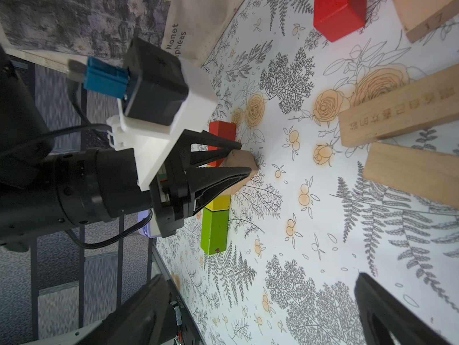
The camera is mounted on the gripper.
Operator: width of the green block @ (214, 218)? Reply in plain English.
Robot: The real-world width of the green block @ (214, 218) is close to 4 cm.
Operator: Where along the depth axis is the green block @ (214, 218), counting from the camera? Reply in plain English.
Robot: The green block @ (214, 218) sits 28 cm from the camera.
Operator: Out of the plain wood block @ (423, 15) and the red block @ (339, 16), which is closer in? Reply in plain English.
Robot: Looking at the plain wood block @ (423, 15) and the red block @ (339, 16), what sits nearer the lens is the plain wood block.
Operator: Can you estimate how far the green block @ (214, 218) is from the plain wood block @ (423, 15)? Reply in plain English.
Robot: distance from the plain wood block @ (423, 15) to the green block @ (214, 218) is roughly 28 cm
